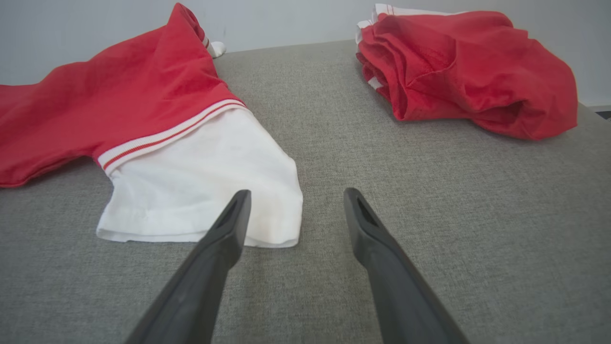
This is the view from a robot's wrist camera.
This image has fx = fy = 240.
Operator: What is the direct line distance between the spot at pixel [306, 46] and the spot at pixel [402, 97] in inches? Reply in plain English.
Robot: Just about 8.5 inches.
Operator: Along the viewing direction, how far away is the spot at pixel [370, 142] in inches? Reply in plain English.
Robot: Roughly 6.9 inches from the viewpoint.
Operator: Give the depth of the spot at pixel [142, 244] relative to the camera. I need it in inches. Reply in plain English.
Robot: Roughly 5.3 inches.
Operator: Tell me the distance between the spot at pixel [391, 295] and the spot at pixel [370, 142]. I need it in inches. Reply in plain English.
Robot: About 5.1 inches.
